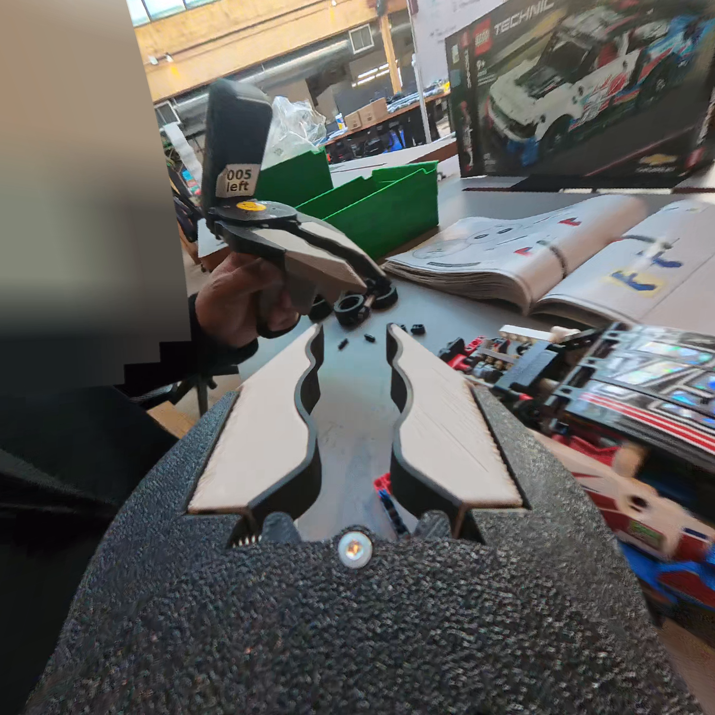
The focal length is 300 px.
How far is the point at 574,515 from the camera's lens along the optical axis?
6.1cm

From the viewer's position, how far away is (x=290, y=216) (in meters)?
0.27

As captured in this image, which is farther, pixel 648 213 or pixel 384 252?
pixel 384 252

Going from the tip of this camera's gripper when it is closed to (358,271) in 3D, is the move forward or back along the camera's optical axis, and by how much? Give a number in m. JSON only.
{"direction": "forward", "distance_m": 0.084}

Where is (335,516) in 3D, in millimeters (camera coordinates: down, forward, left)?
(109, 206, 15)

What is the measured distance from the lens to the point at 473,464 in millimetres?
71

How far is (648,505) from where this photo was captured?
118mm

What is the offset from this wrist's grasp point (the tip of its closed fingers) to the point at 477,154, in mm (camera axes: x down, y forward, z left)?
(-446, 526, -273)

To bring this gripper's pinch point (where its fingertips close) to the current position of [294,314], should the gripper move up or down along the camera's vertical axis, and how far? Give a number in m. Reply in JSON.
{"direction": "up", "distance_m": 0.029}

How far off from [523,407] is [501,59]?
693mm

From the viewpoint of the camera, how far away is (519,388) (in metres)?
0.18

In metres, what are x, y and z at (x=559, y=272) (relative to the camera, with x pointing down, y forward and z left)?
(-0.082, 0.289, -0.195)

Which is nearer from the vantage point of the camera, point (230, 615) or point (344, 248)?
point (230, 615)

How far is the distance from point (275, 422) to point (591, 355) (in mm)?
163

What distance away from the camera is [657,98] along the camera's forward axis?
384 mm

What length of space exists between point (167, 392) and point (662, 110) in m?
0.74

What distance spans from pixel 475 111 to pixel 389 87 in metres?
5.42

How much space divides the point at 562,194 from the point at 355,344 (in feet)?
1.41

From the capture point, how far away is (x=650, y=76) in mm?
380

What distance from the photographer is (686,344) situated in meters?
0.14

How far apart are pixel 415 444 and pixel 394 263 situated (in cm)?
40.5

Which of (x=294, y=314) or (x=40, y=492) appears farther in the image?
(x=294, y=314)

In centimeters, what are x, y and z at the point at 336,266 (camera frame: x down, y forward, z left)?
(-6.5, 21.4, 1.5)

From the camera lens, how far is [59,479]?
179 mm

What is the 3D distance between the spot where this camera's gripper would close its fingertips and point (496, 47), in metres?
0.70

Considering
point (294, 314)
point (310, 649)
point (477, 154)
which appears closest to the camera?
point (310, 649)

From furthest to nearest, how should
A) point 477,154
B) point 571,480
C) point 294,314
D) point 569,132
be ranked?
point 477,154, point 569,132, point 294,314, point 571,480
